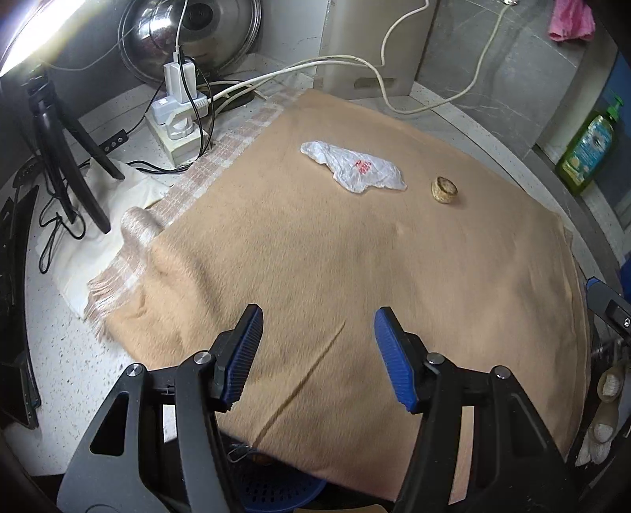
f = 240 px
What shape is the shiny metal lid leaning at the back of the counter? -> Round
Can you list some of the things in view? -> Tan cloth, plastic bag, cables, tripod lamp, metal lid, green bottle
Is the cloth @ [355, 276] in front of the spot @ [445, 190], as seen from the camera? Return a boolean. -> true
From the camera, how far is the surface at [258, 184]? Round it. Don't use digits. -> twenty-five centimetres
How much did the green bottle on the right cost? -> The photo can't tell me what the bottle cost.
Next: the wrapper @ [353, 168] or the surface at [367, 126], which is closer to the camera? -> the wrapper @ [353, 168]
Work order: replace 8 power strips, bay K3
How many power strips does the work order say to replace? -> 8 power strips
